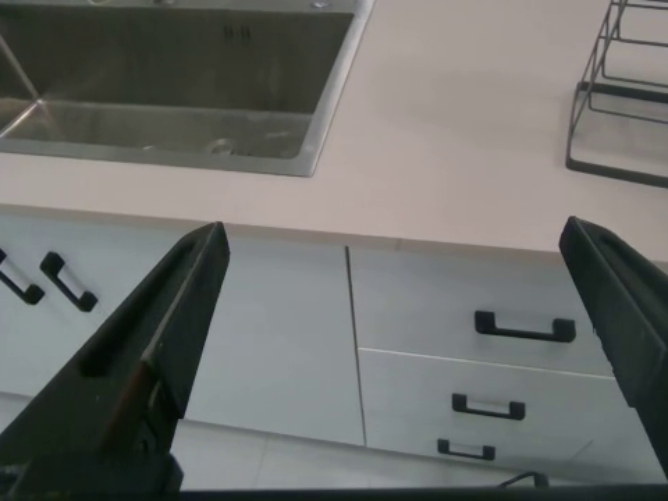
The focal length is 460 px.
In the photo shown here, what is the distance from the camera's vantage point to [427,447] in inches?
35.46

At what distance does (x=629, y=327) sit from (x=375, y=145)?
413 millimetres

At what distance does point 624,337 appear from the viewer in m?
0.10

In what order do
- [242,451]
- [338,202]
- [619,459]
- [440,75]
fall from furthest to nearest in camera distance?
[242,451] > [619,459] > [440,75] > [338,202]

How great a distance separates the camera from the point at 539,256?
384 millimetres

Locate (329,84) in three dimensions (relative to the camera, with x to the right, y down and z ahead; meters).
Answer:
(-0.005, -0.207, 0.574)

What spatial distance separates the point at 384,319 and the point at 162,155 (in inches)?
11.98

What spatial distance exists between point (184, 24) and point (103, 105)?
9.93 inches

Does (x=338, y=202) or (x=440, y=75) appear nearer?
(x=338, y=202)

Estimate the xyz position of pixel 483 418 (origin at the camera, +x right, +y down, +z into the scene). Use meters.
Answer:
(0.246, 0.275, 0.729)

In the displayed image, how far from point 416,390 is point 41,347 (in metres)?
0.63

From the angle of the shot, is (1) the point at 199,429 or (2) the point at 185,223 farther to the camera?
(1) the point at 199,429

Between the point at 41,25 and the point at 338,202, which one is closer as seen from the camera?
the point at 338,202

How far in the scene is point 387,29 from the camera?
680mm

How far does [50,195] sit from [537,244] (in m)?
0.46

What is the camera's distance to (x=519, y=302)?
46.7cm

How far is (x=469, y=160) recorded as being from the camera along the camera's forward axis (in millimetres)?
463

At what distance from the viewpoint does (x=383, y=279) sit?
472 millimetres

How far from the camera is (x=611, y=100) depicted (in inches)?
20.44

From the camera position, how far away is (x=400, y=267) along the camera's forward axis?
45.1 cm

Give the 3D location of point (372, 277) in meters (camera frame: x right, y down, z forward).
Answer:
(0.040, 0.028, 0.473)

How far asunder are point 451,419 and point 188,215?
0.57 metres

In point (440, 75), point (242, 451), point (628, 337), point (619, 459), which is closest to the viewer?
point (628, 337)
